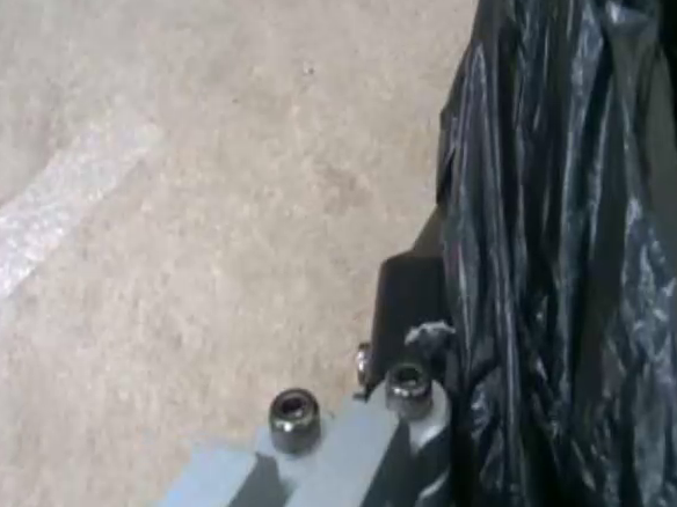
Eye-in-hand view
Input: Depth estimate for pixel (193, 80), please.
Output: ~35.7 cm
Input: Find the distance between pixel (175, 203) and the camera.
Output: ~33.4 cm
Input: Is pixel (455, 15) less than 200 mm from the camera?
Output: no
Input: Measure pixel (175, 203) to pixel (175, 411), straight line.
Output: ~8.8 cm
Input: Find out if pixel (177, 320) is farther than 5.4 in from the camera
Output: yes
